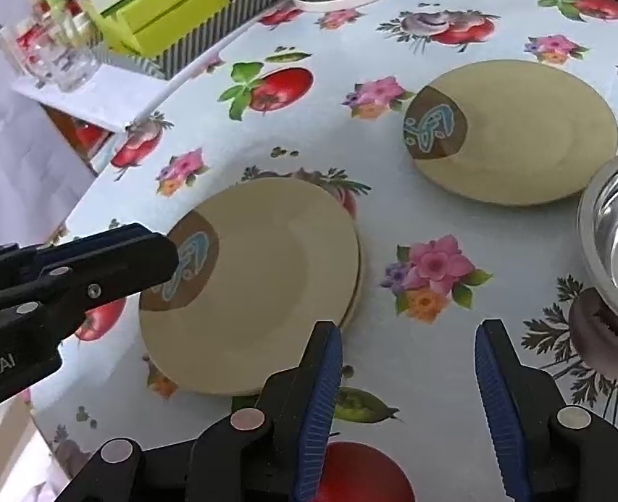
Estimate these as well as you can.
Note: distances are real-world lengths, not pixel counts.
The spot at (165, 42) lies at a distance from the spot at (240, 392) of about 47 centimetres.
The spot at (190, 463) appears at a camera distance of 7 centimetres.
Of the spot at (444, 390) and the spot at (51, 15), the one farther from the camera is the spot at (51, 15).
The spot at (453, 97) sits 30 centimetres from the camera.
